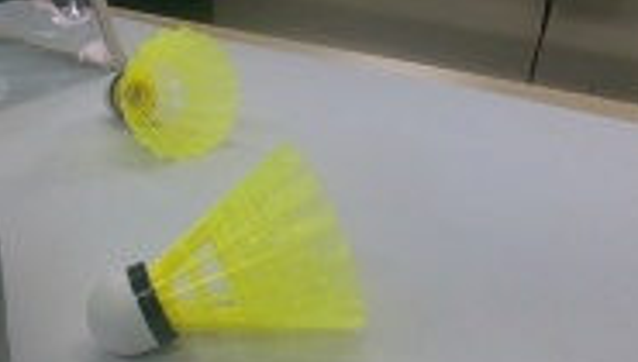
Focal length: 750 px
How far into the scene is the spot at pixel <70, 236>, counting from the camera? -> About 29.8 centimeters.
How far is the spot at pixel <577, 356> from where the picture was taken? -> About 24.1 centimeters.
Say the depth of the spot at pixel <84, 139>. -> About 39.0 centimeters.
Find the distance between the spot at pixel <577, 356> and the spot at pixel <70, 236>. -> About 19.4 centimeters.
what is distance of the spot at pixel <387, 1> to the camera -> About 160.1 centimeters.
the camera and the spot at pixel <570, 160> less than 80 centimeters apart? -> Yes.
